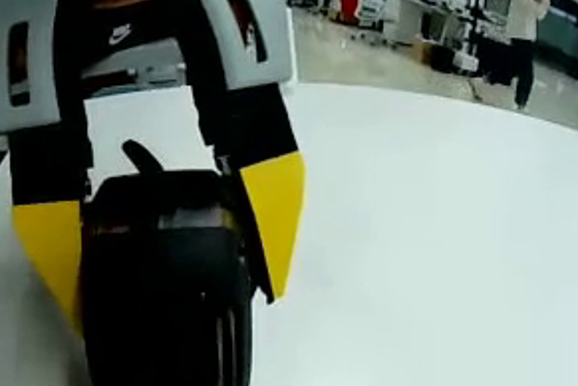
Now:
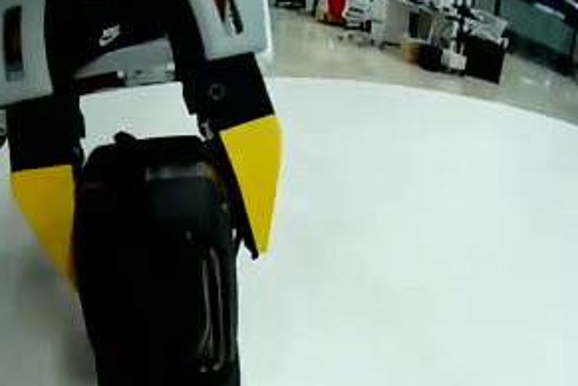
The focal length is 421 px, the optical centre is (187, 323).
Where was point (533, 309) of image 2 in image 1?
[541, 334]
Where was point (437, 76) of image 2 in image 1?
[450, 78]
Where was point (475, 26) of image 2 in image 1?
[488, 28]
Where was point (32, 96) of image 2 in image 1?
[37, 123]
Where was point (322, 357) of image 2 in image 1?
[328, 384]
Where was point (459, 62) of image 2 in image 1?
[471, 64]
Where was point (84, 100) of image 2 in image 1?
[91, 106]
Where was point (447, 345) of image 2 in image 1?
[454, 372]
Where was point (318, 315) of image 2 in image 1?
[325, 340]
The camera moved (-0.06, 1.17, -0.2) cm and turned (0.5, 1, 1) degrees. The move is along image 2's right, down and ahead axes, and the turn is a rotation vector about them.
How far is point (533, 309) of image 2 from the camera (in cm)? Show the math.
Same point in image 1: (541, 334)
Lens distortion: too large to triangulate
Depth ≈ 17.7 cm
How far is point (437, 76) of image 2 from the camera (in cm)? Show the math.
Same point in image 1: (450, 78)
Lens distortion: too large to triangulate
Depth ≈ 315.4 cm
